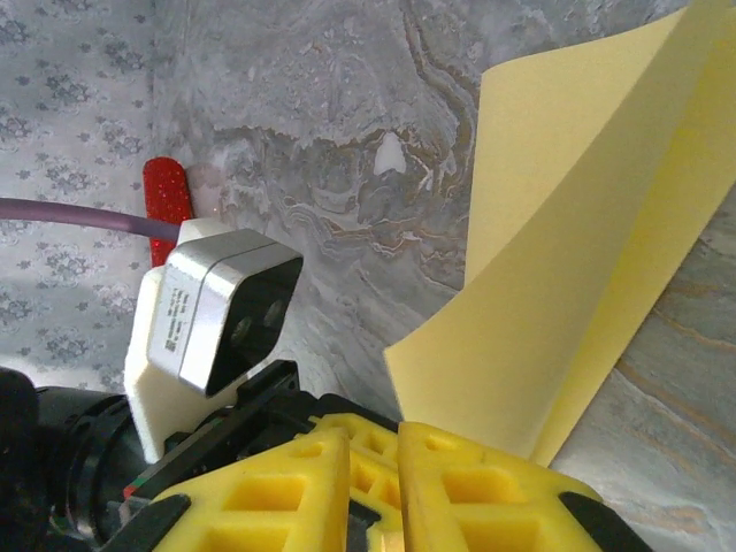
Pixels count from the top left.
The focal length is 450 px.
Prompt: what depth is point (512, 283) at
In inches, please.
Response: 5.2

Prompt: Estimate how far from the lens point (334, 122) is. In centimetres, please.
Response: 22.6

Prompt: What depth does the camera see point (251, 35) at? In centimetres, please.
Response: 31.6

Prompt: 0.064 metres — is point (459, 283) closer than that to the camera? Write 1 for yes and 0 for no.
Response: 0

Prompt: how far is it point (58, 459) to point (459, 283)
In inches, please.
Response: 6.4

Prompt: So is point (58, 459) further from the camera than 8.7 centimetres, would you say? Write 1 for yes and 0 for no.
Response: 1

